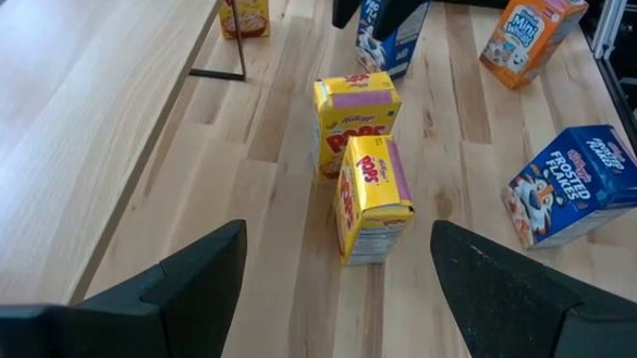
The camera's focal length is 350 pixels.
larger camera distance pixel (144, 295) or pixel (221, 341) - Pixel (221, 341)
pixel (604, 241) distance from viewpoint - 394 millimetres
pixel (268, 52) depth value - 525 millimetres
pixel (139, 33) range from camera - 311 millimetres
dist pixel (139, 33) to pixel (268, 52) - 237 millimetres
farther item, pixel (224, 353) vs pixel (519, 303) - Pixel (224, 353)
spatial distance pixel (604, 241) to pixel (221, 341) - 460 millimetres
